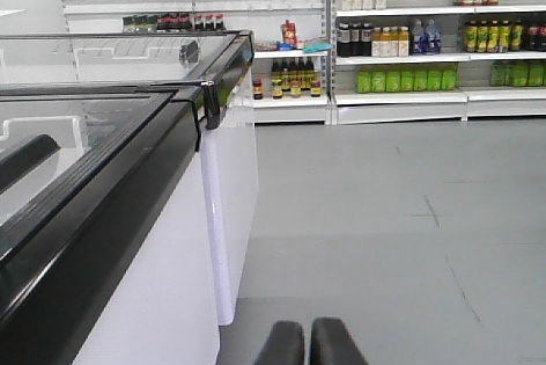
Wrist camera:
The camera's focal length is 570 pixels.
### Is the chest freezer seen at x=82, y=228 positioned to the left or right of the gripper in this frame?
Left

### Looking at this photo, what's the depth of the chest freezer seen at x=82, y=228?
17.5 inches

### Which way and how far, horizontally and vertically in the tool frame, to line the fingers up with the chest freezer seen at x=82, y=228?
6.7 inches left, 4.0 inches down

